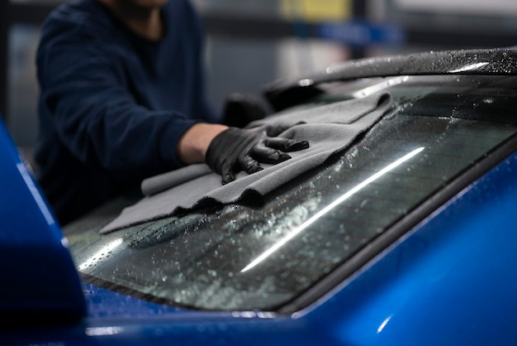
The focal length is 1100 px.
- How far off is the gray microfiber cloth from whoever took this picture, in m? Digits only.
= 1.93
